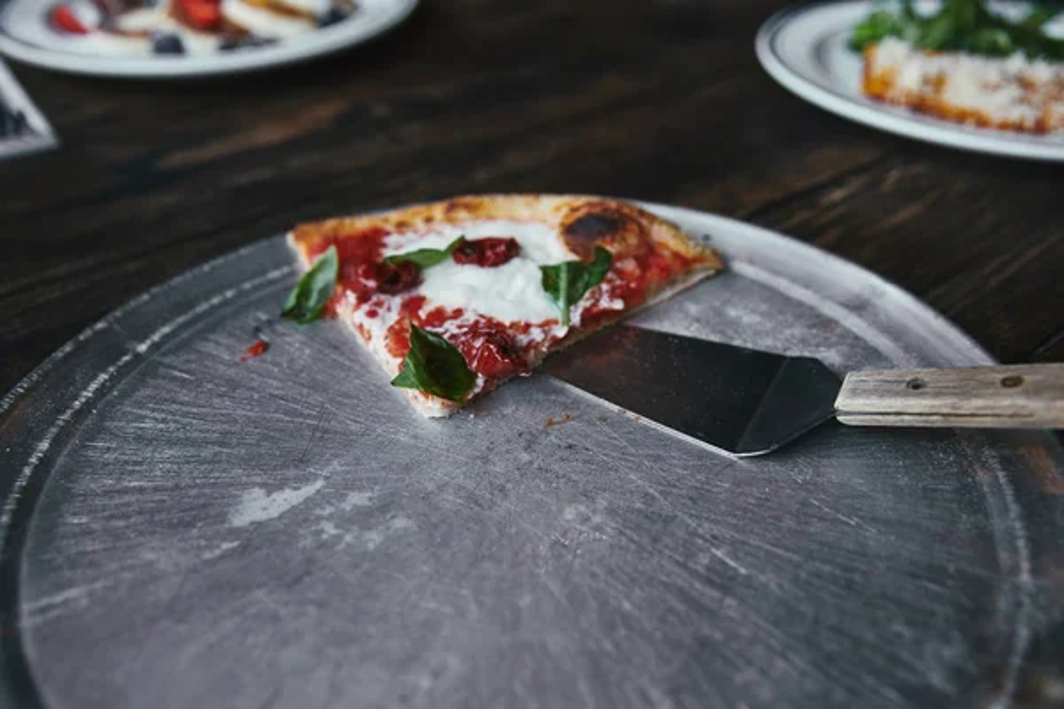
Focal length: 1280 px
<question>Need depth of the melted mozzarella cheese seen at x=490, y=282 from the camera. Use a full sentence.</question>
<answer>In camera coordinates, the melted mozzarella cheese seen at x=490, y=282 has a depth of 17.3 in.</answer>
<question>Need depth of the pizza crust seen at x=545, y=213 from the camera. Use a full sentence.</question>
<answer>In camera coordinates, the pizza crust seen at x=545, y=213 has a depth of 18.9 in.</answer>
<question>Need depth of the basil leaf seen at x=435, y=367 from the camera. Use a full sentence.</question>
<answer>In camera coordinates, the basil leaf seen at x=435, y=367 has a depth of 15.8 in.</answer>
